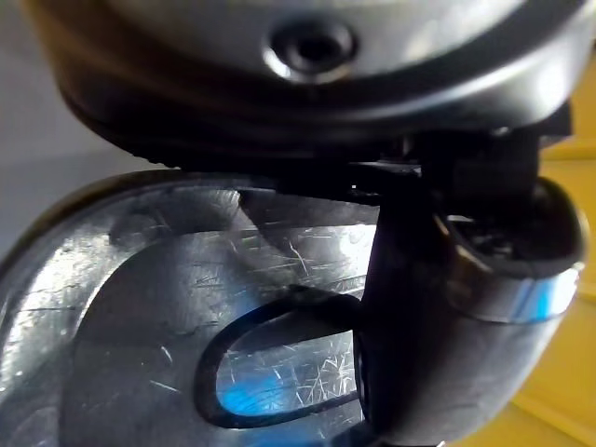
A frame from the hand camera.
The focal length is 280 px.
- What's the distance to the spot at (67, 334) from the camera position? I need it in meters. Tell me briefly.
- The z-distance from the camera to the spot at (67, 334) is 0.082 m.
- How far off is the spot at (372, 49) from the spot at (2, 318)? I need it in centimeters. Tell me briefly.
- The real-world distance between the spot at (2, 318) and the spot at (372, 49) is approximately 10.3 cm.
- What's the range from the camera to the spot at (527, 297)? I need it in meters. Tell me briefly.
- The distance between the lens and the spot at (527, 297) is 0.052 m.
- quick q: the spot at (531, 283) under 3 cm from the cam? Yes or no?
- No
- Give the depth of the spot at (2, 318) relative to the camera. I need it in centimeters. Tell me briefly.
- From the lens, the spot at (2, 318) is about 6.8 cm away.
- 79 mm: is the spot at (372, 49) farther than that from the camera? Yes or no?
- No
